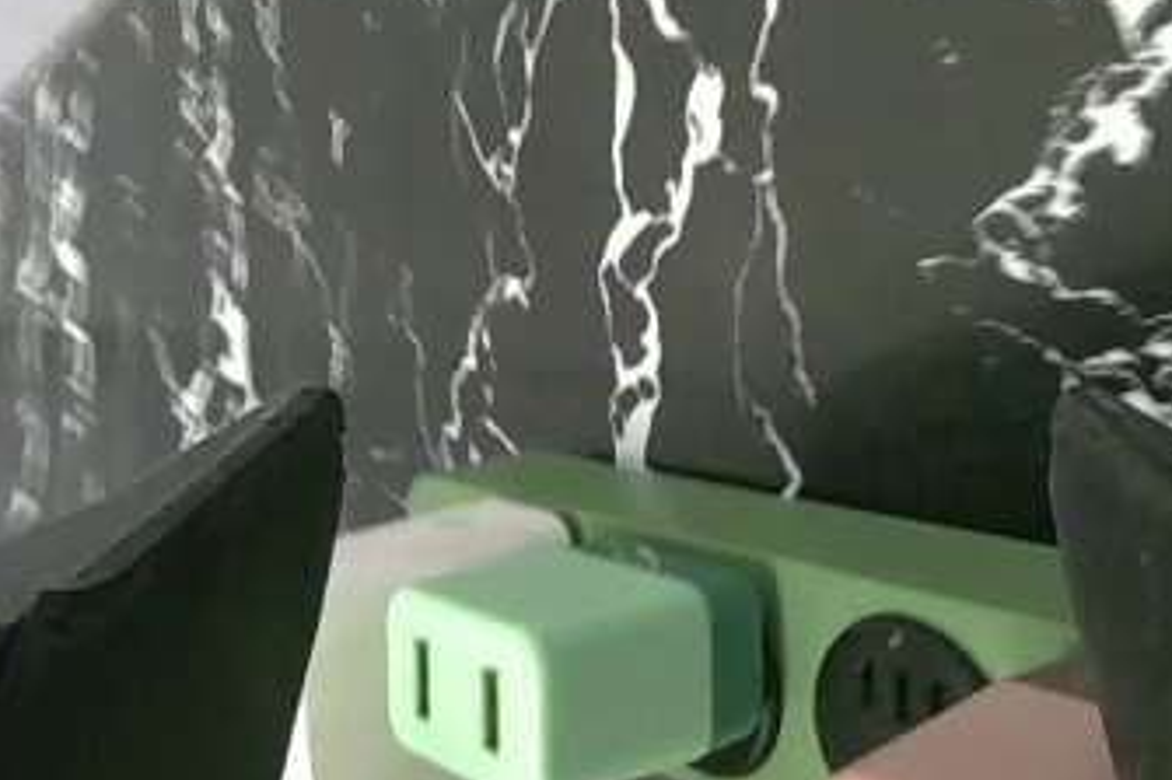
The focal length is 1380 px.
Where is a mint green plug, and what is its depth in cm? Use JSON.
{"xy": [558, 676], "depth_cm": 18.6}
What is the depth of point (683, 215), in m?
0.30
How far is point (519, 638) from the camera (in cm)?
18.7
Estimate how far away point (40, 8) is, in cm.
57.6
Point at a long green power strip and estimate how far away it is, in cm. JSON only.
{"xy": [837, 564], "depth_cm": 21.1}
